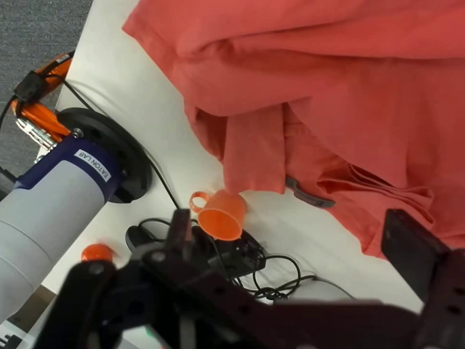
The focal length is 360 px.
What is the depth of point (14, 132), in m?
1.887
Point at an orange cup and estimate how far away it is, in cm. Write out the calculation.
Position in the image: (222, 212)
Edges: (190, 208), (243, 219)
Span in pixels = sqrt((243 - 190)^2 + (219 - 208)^2) = 54 px
Real span ≈ 6.6 cm
Depth = focal length * real span / span in pixels = 360 * 6.6 / 54 = 44.0 cm
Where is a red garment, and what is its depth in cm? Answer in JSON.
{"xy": [364, 90], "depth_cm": 28.9}
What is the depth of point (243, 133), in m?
0.346
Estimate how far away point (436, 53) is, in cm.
24.7
